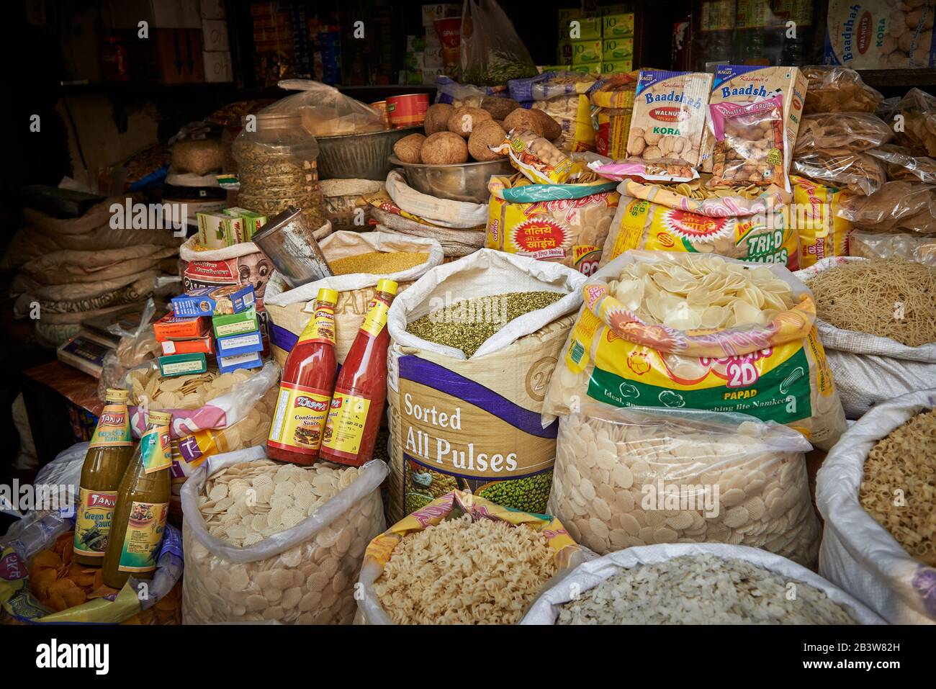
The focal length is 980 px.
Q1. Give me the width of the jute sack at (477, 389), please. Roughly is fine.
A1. Roughly 1 foot.

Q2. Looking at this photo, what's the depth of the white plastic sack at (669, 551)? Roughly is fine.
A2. 5 feet from the camera.

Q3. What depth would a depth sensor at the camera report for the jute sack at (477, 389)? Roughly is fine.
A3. 5 feet, roughly.

